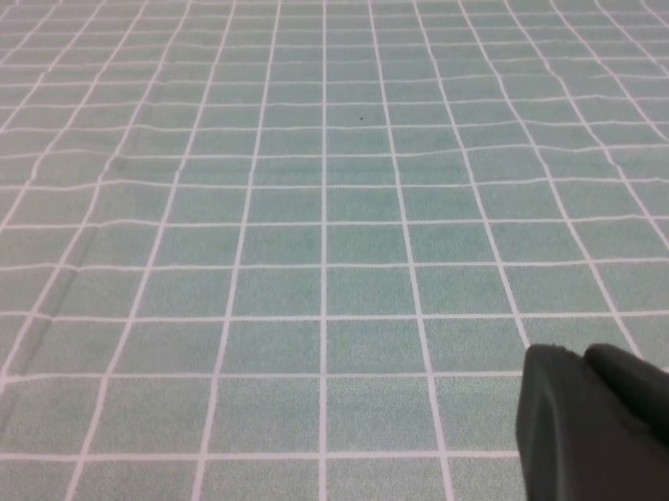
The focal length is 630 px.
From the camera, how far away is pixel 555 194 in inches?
13.95

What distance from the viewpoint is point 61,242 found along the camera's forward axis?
1.114ft

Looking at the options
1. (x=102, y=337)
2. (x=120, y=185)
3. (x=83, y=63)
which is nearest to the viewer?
(x=102, y=337)

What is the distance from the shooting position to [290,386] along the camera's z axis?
10.17 inches

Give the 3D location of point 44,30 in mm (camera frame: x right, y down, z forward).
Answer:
(-266, -213, 591)

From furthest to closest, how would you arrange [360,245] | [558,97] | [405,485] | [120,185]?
[558,97]
[120,185]
[360,245]
[405,485]

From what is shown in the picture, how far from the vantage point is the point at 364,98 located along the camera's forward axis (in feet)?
1.500

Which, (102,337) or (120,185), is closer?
(102,337)

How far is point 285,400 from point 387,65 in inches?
13.01

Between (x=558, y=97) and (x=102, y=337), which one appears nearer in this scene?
(x=102, y=337)

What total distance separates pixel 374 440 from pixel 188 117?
0.965 feet

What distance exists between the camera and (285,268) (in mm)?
317

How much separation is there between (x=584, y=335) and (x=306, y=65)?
1.074 ft

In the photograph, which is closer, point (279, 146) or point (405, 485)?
point (405, 485)

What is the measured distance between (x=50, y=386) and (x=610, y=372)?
0.234 meters

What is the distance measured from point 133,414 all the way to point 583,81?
0.378 metres

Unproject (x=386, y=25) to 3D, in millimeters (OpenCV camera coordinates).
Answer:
(49, -208, 562)

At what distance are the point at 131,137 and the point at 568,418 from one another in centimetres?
39.6

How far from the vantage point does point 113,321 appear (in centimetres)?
29.2

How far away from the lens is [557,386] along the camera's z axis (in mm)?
91

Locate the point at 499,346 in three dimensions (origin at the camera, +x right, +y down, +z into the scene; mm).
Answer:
(72, 37, 270)

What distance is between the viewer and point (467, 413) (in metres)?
0.244

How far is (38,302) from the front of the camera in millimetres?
304
